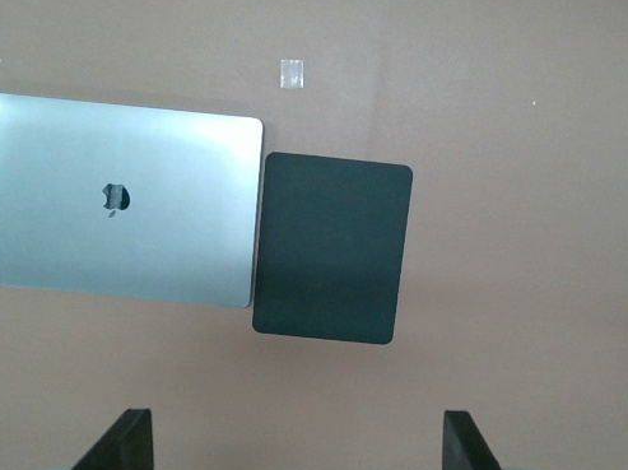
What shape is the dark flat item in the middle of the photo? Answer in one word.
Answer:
Rectangle
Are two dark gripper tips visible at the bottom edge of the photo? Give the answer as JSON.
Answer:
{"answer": "yes"}
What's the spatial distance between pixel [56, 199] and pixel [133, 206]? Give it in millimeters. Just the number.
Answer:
84
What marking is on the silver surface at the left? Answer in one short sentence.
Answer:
It has a dark Apple logo on it.
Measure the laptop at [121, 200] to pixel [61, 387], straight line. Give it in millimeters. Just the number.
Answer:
241
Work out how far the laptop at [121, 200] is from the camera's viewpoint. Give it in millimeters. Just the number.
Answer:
543
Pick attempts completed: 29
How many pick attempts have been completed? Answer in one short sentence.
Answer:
29 pick attempts have been completed.
